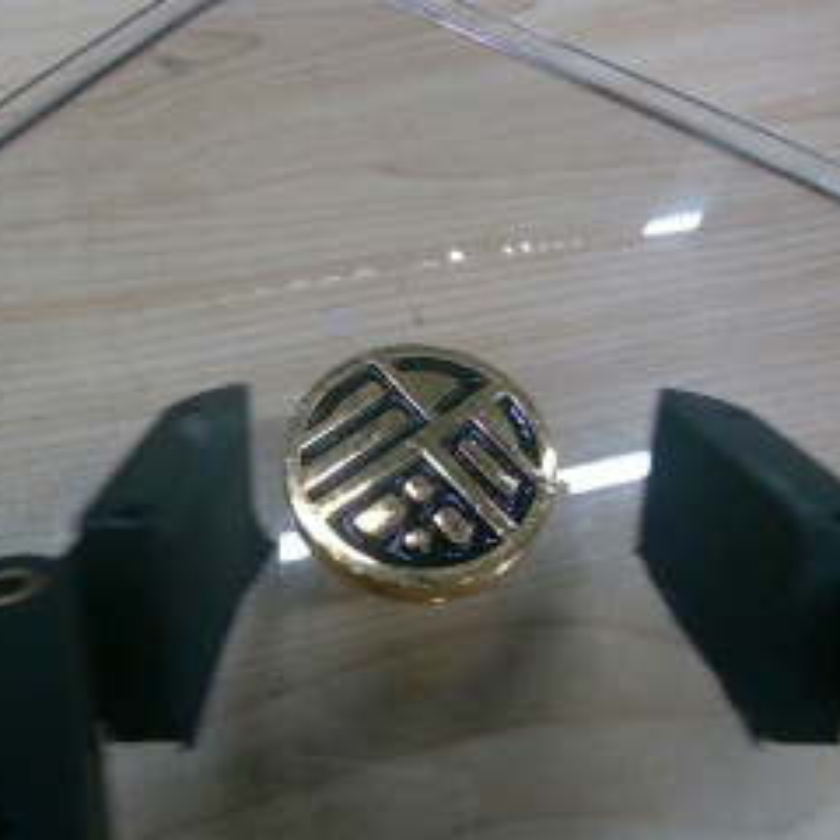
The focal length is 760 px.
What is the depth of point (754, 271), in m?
0.15
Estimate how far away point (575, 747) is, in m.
0.11
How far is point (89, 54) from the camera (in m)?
0.18
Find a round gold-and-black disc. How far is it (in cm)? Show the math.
Position in the image: (421, 456)
Endpoints: (300, 413), (535, 530)
Size in pixels = √((535 - 300)² + (530 - 413)²) = 263 px
Actual size ≈ 3.1 cm
Distance from the camera = focal length · actual size / size in pixels = 760 · 3.1 / 263 = 9.0 cm
